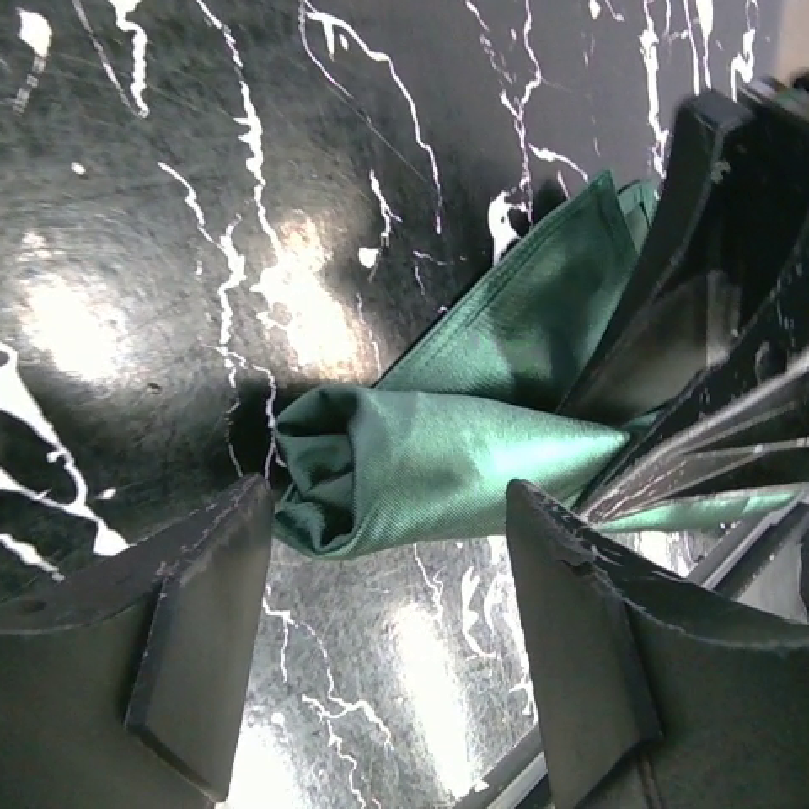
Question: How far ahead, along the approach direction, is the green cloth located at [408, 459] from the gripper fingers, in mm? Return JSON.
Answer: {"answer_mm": 17}

